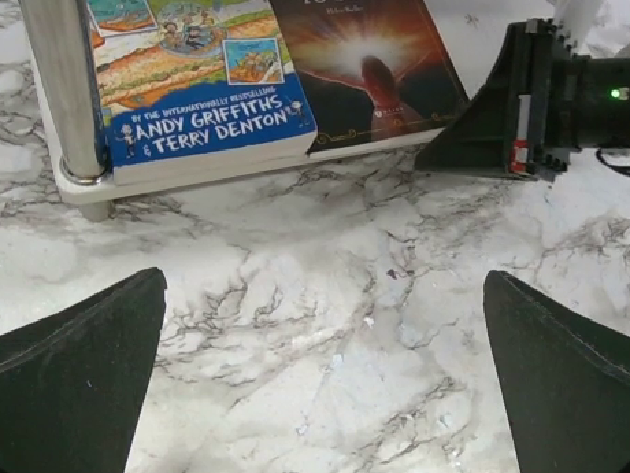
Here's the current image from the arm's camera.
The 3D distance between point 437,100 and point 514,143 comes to 10.7 cm.
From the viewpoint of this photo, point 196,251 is 40.8 cm away.
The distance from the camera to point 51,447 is 9.7 cm.
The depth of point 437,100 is 41.9 cm.
